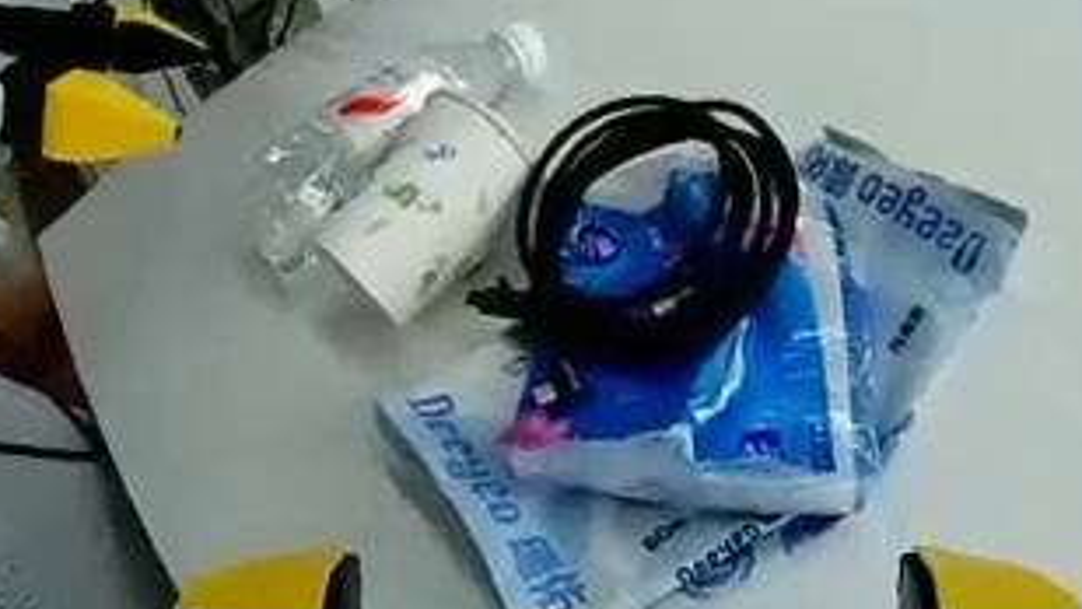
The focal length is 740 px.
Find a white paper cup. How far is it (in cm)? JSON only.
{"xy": [428, 208], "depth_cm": 26.7}
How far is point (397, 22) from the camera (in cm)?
51.2
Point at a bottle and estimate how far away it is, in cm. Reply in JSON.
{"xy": [313, 166], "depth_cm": 31.7}
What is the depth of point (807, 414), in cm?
20.8
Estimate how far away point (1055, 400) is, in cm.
20.6
